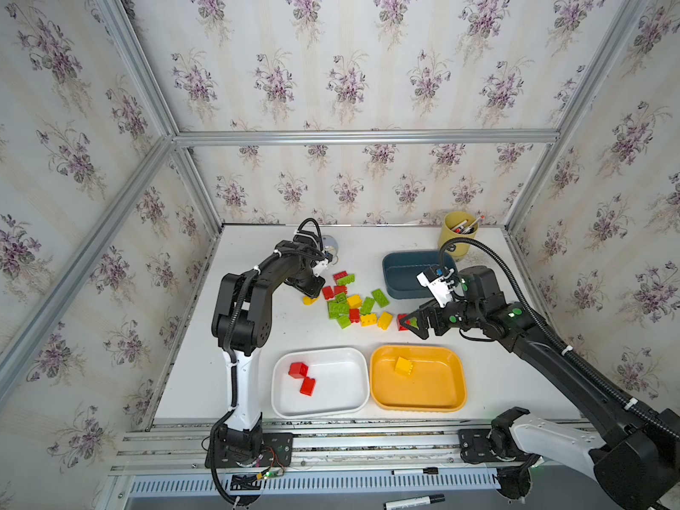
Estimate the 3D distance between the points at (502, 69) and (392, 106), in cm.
32.1
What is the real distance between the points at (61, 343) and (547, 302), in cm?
132.8
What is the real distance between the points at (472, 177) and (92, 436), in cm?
130.8
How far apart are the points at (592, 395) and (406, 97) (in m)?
0.87
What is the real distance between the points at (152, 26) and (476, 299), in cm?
105.3
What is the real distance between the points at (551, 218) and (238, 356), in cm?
105.7
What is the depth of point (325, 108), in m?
0.97
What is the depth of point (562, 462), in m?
0.54
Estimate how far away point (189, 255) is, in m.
1.09
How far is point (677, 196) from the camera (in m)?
0.67
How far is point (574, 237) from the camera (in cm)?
96.9
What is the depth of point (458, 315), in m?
0.65
